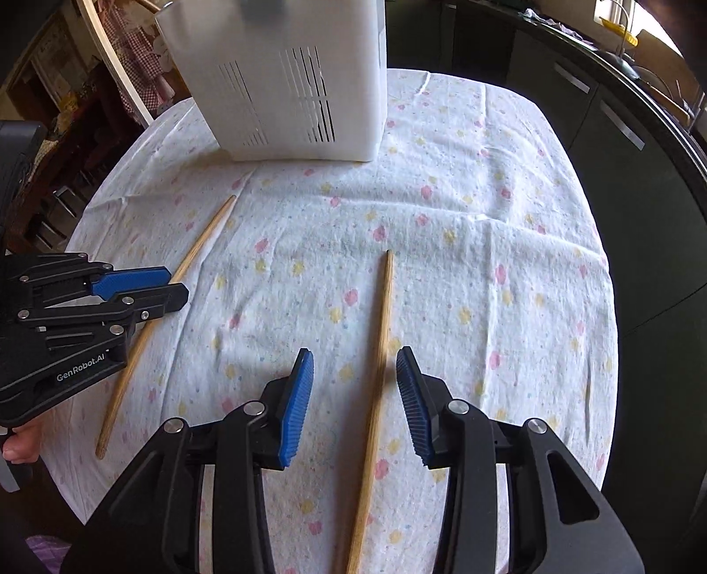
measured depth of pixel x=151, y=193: 20.9 centimeters
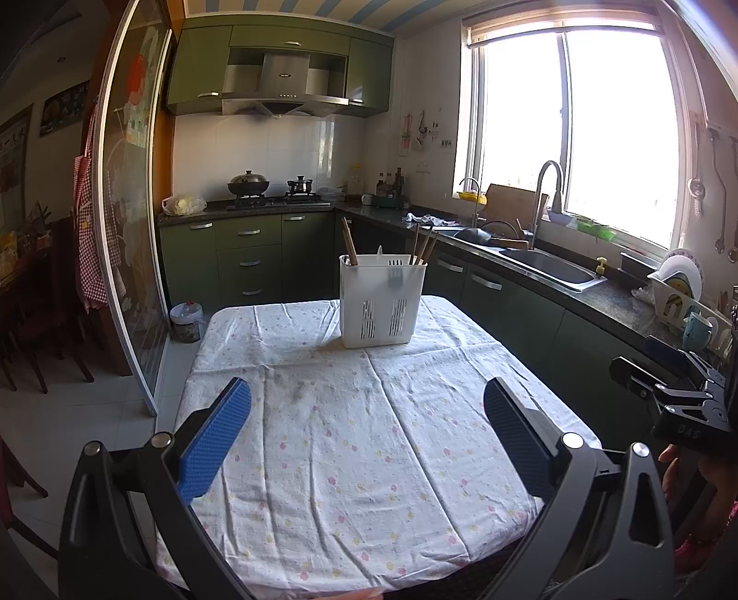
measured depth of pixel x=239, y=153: 192.4 centimeters
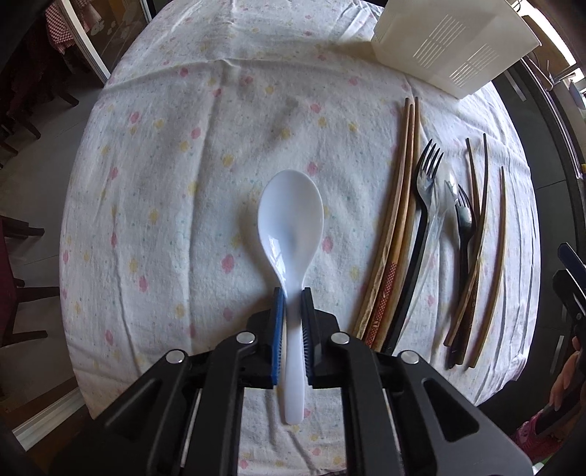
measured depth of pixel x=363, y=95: 15.3 centimeters
